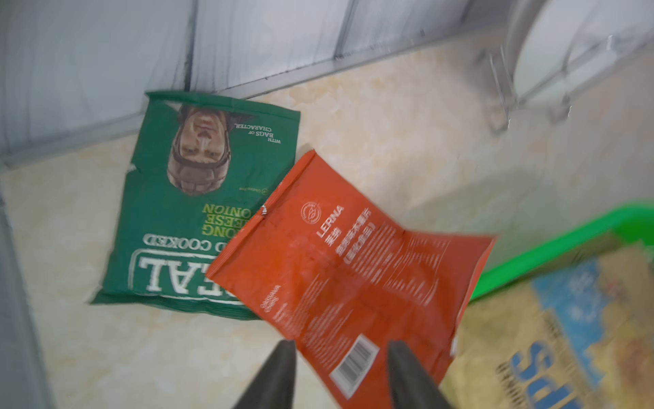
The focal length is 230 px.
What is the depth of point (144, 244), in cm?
25.9
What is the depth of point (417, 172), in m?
0.329
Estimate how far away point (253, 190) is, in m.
0.288
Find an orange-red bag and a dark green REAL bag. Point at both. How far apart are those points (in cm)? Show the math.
Orange-red bag: pixel (312, 239), depth ≈ 28.9 cm
Dark green REAL bag: pixel (214, 156), depth ≈ 28.7 cm
Gap in the image plane ≈ 15.6 cm
Depth gap = 28.9 - 28.7 = 0.2 cm
Distance = sqrt(gap in the image plane^2 + depth gap^2) = sqrt(15.6^2 + 0.2^2) = 15.6 cm
